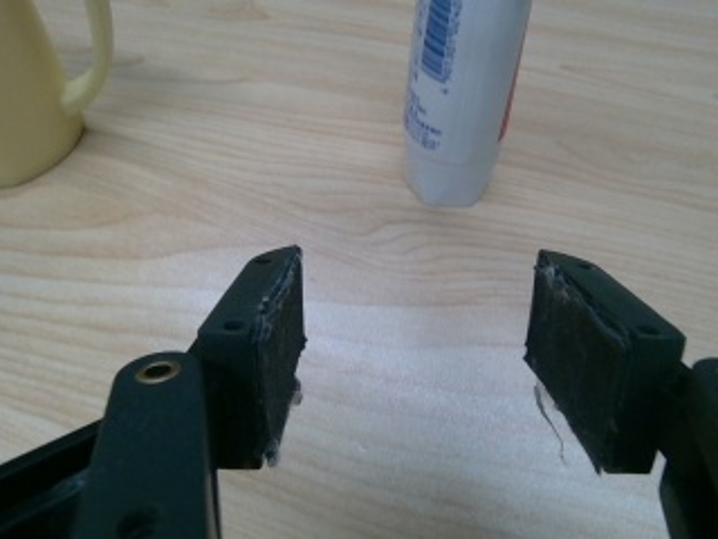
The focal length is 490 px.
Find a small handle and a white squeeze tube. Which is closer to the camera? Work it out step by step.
Small handle: pixel (84, 86), depth ≈ 20.6 cm
White squeeze tube: pixel (470, 30), depth ≈ 13.8 cm
Compare the depths: 13.8 < 20.6
Closer to the camera: white squeeze tube
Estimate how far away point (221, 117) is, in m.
0.234
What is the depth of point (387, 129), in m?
0.228
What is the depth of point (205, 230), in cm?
19.3
